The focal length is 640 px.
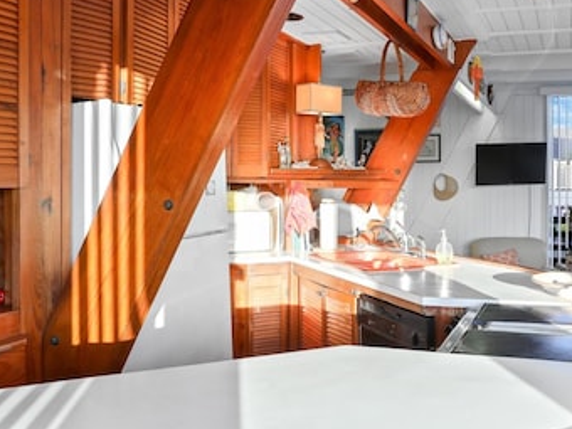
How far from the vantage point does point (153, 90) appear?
221cm

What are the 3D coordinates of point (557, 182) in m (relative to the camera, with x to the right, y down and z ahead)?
(2.86, -0.34, 6.37)

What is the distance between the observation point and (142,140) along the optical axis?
2259mm

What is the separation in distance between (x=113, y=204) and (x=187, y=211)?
272mm

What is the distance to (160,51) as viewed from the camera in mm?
3145

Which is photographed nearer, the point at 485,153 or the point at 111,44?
the point at 111,44

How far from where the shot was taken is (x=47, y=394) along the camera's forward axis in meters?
1.17

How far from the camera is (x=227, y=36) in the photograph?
205 cm

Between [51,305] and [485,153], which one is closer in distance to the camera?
[51,305]

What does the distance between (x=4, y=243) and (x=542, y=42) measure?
3.98 metres

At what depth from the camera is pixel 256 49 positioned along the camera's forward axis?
2024 millimetres

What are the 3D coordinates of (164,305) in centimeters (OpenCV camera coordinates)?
(-51, 39, 287)

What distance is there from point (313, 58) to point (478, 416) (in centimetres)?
379

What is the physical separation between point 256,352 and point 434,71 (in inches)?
80.7

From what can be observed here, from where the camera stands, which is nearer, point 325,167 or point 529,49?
point 325,167

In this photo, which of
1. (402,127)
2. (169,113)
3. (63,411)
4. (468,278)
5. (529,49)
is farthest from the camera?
(529,49)

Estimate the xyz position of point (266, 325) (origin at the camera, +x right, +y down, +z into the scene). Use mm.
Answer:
(-102, 649, 3814)

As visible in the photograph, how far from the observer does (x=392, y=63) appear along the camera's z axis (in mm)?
5205

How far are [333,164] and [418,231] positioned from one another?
106 inches

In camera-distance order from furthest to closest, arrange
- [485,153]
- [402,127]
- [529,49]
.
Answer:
1. [485,153]
2. [529,49]
3. [402,127]

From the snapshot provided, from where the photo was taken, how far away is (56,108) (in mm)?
2431

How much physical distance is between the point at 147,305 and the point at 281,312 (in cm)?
153

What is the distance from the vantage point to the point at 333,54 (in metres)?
4.99
